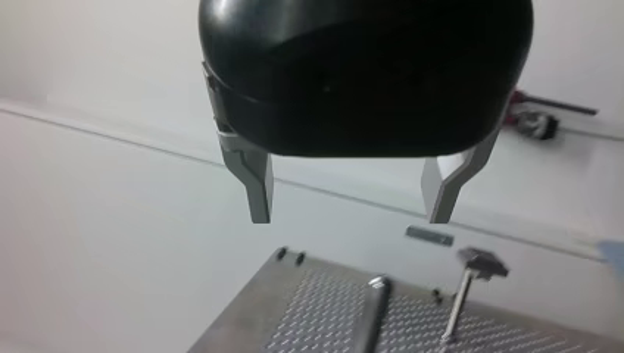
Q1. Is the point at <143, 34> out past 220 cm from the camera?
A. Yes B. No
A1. B. No

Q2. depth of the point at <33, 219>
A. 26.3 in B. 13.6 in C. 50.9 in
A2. C. 50.9 in

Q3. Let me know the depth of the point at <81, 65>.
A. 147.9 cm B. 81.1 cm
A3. A. 147.9 cm

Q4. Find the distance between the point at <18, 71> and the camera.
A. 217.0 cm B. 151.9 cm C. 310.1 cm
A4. B. 151.9 cm

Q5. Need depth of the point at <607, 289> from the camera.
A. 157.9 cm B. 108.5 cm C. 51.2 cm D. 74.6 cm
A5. B. 108.5 cm

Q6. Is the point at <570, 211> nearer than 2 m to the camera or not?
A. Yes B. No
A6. A. Yes

